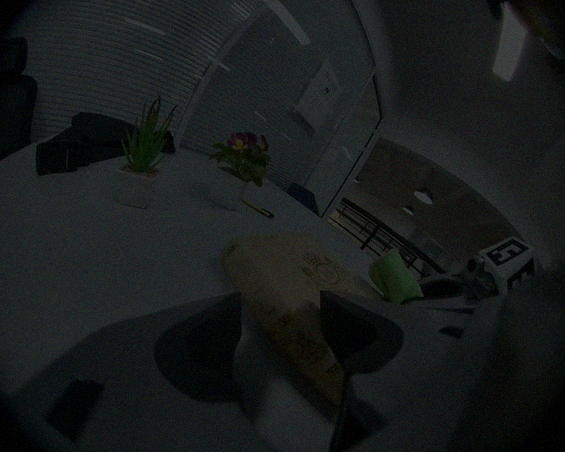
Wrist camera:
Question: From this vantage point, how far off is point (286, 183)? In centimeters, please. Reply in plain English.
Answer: Its depth is about 119.7 centimetres.

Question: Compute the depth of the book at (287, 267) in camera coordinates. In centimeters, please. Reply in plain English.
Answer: It's about 13.7 centimetres away.

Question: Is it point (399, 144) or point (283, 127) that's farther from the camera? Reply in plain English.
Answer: Farther: point (399, 144)

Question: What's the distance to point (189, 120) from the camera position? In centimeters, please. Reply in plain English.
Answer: The camera is 49.6 centimetres from point (189, 120).

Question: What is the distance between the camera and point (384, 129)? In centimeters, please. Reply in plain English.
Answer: Close to 174.4 centimetres.

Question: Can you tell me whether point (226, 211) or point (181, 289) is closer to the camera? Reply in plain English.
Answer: Looks like point (181, 289).

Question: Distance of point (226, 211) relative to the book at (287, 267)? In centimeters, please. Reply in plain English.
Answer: Looks like 18.3 centimetres.

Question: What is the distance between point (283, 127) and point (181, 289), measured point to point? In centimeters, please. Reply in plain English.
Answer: About 102.0 centimetres apart.

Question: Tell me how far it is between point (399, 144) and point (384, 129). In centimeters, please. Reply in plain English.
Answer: The distance is about 33.8 centimetres.

